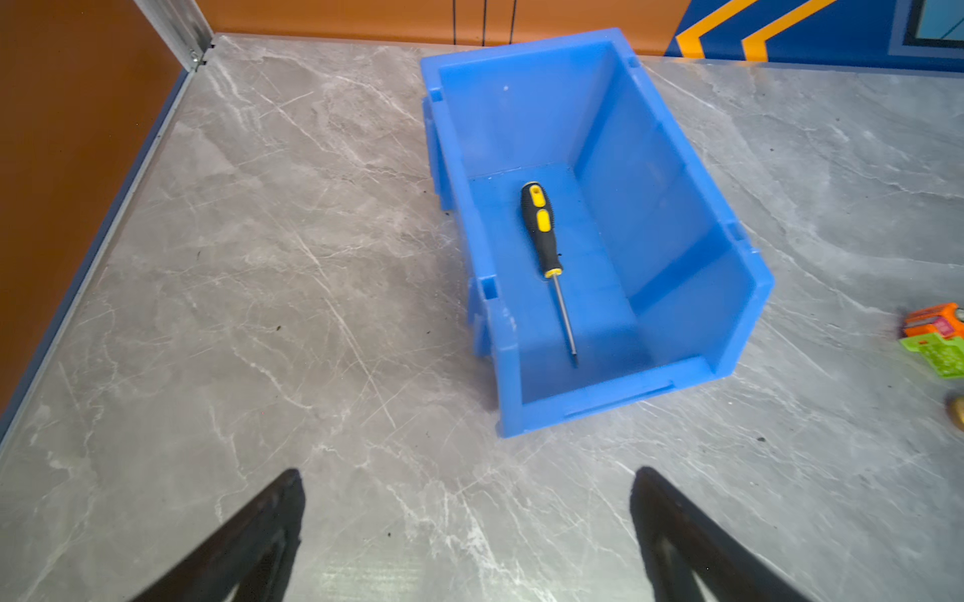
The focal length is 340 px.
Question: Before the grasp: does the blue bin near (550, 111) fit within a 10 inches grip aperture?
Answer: yes

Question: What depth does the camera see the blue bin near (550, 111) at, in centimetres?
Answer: 28.5 centimetres

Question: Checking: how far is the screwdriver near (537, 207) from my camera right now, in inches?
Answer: 11.6 inches

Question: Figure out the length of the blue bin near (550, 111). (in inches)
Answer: 9.4 inches

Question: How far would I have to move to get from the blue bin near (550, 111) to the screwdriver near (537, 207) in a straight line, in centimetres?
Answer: 7.5 centimetres

